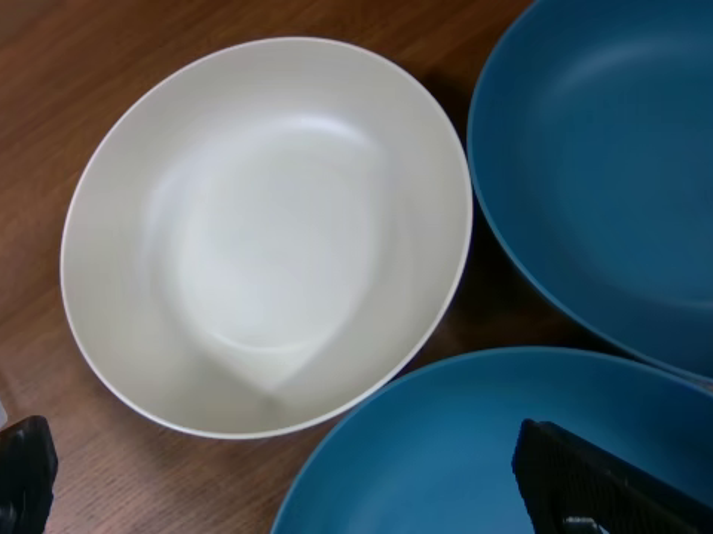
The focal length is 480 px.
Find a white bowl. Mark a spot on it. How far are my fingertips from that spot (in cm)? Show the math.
Where the fingertips would meet: pixel (296, 442), depth ≈ 9.5 cm
White bowl: pixel (269, 217), depth ≈ 27.7 cm
Forward = object depth − fingertip depth = 27.7 − 9.5 = 18.2 cm
Right of the fingertips ≈ -1.6 cm
Down from the fingertips ≈ -6.2 cm
Total distance = √(forward² + right² + down²) = √(18.2² + (-1.6)² + (-6.2)²) = 19.3 cm
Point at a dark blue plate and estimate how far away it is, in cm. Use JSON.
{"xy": [409, 472], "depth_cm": 20.6}
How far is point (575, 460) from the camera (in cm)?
7.7
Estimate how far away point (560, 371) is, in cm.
17.8
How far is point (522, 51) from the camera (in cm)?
23.0
